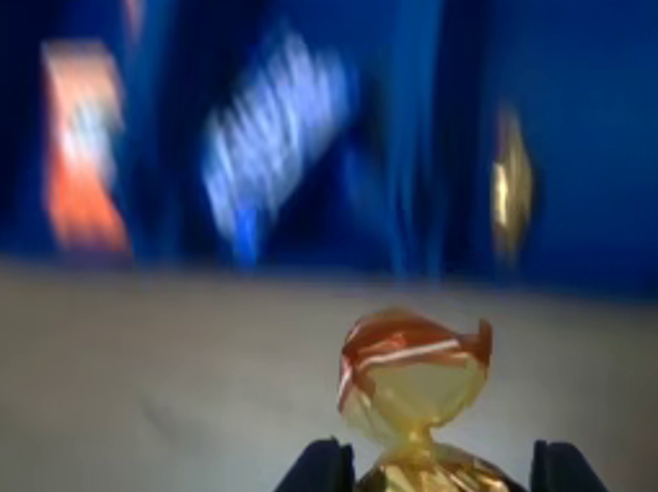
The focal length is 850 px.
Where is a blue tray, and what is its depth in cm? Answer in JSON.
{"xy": [278, 255], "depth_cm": 31.2}
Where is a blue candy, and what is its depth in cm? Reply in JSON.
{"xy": [270, 125], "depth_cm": 29.5}
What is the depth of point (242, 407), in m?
0.331
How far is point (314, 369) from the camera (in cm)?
33.3
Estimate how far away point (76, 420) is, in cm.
33.9
